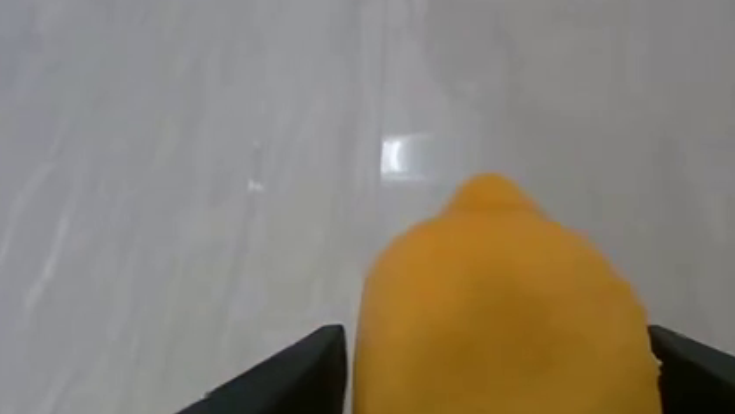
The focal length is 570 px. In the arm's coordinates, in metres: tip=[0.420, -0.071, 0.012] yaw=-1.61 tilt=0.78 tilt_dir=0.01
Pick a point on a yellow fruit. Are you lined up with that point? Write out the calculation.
Yellow fruit: at (505, 404)
Spot straight below the gripper: (491, 361)
Error right in the image: about 0.001 m
Error up in the image: about -0.015 m
Image right, in the arm's axes = (cos(yaw), sin(yaw)) = (cos(-1.61), sin(-1.61)) = (-0.039, -0.999)
Image up, in the arm's axes = (-sin(yaw), cos(yaw)) = (0.999, -0.039)
Move = error right * image right + error up * image up = 0.001 * (-0.039, -0.999) + (-0.015) * (0.999, -0.039) = (-0.015, 0.000) m
Goal = tip + move = (0.420, -0.071) + (-0.015, 0.000) = (0.405, -0.071) m
Length of the move = sqrt((-0.015)^2 + 0.000^2) = 0.015 m
Lined up (within 0.02 m)? 0.015 < 0.02, so yes
